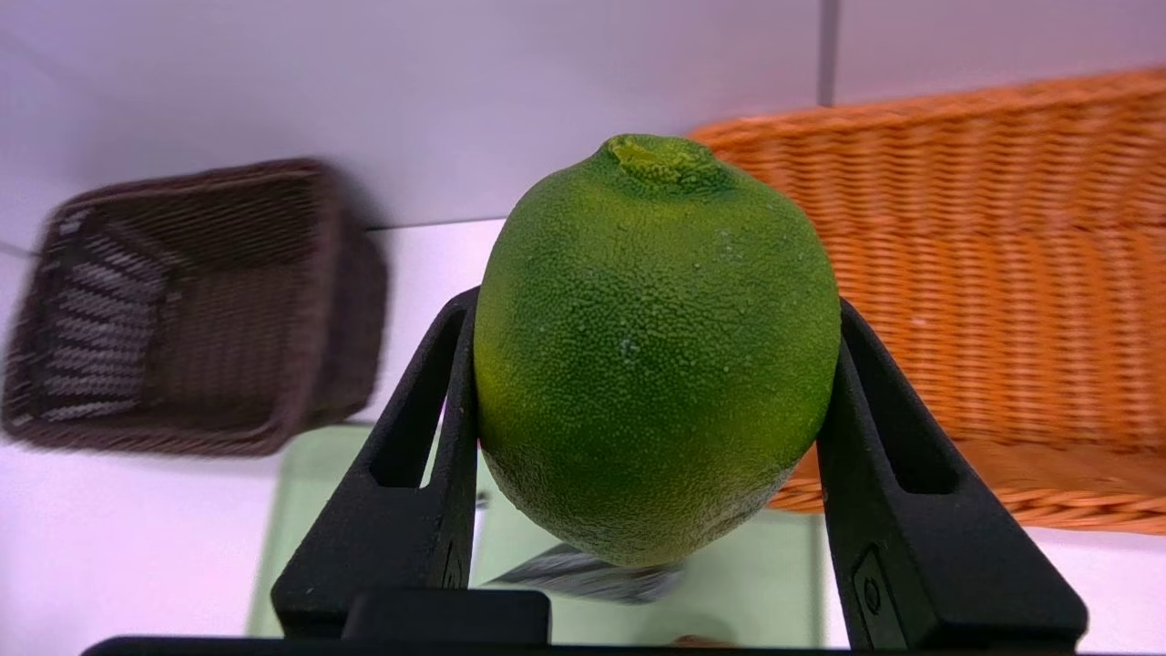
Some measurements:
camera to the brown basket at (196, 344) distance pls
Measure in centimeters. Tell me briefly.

Looking through the camera, the brown basket at (196, 344) is about 52.4 centimeters away.

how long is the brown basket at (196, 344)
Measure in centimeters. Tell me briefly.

The true length of the brown basket at (196, 344), not its pixel size, is 28.9 centimeters.

